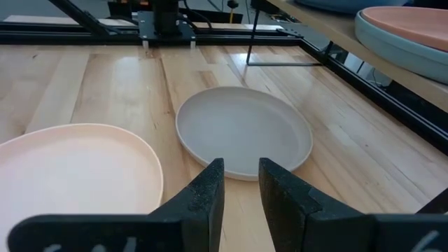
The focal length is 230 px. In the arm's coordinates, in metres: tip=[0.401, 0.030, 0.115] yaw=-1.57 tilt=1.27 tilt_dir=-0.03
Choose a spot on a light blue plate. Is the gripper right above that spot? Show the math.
Light blue plate: at (421, 59)
Where the gripper would land: below the image
Error right in the image ≈ 0.134 m
Error up in the image ≈ 0.090 m
Image right, in the arm's axes = (cos(yaw), sin(yaw)) = (cos(-1.57), sin(-1.57)) = (0.001, -1.000)
Image up, in the arm's axes = (-sin(yaw), cos(yaw)) = (1.000, 0.001)
Move = error right × image right + error up × image up = 0.134 × (0.001, -1.000) + 0.090 × (1.000, 0.001) = (0.090, -0.134) m
New position = tip + move = (0.401, 0.030) + (0.090, -0.134) = (0.491, -0.104) m
Distance to move = √(0.090² + (-0.134)²) = 0.161 m
Lined up (within 0.02 m)? 0.161 ≥ 0.02, so no
